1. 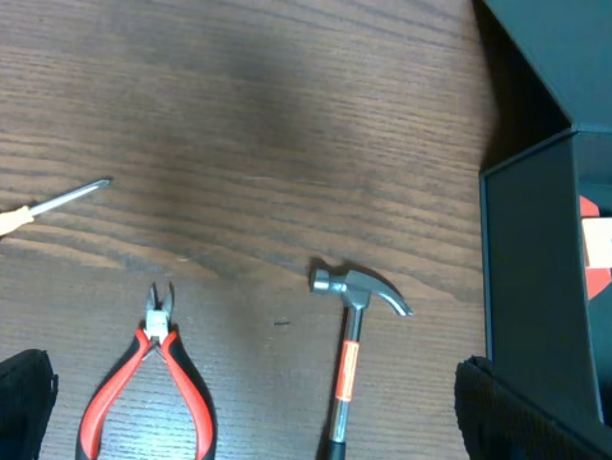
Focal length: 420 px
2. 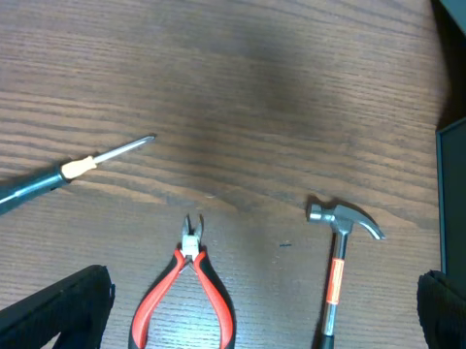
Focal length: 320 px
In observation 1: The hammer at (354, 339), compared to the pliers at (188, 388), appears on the right side in the image.
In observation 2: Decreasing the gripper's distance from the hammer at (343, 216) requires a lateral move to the right.
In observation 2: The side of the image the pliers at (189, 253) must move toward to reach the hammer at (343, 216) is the right.
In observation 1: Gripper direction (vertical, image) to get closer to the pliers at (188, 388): down.
